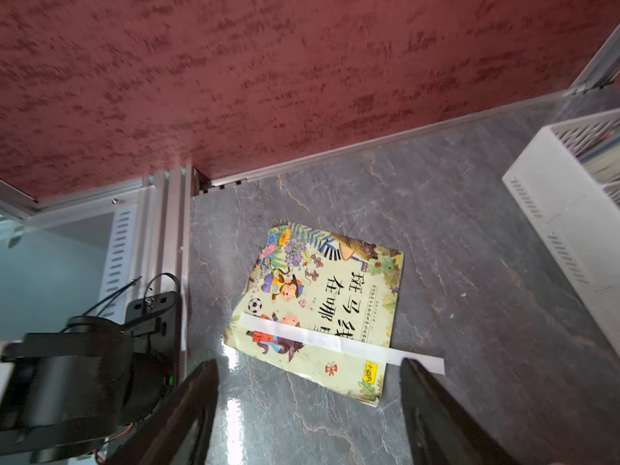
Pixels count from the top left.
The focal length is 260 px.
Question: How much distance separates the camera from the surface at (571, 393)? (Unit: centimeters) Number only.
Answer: 26.1

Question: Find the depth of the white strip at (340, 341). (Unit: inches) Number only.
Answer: 11.6

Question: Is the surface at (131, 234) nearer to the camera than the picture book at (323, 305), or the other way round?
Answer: picture book at (323, 305)

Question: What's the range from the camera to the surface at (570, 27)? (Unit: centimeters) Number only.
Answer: 38.6

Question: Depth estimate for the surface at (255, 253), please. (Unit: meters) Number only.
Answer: 0.364

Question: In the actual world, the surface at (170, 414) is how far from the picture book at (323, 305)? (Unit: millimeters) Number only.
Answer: 258

